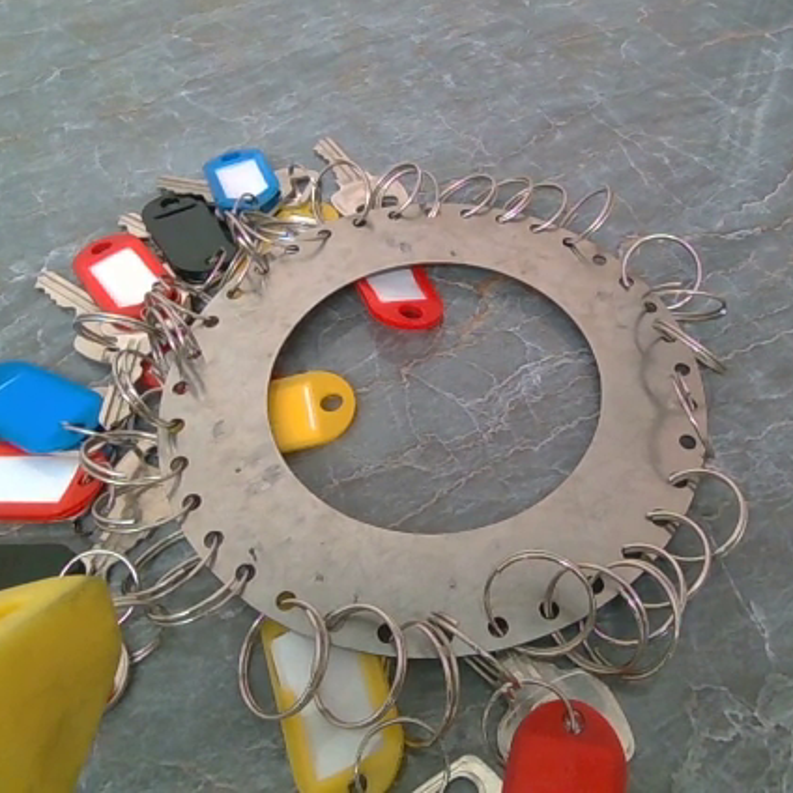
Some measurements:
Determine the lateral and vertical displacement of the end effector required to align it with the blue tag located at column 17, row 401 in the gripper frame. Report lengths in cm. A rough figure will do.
Go 12 centimeters left and 3 centimeters down.
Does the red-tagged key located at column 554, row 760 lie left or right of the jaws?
Hmm, right.
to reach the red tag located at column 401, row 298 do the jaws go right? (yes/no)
no
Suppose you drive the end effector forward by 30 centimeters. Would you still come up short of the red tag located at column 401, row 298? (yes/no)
no
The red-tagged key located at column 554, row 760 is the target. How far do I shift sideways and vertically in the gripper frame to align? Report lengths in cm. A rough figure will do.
You'd move 1 centimeter right and 6 centimeters down.
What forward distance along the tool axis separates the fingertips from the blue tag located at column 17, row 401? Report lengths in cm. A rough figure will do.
Looks like 10 centimeters.
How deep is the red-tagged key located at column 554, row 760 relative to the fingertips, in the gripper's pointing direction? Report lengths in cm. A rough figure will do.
About 2 centimeters.
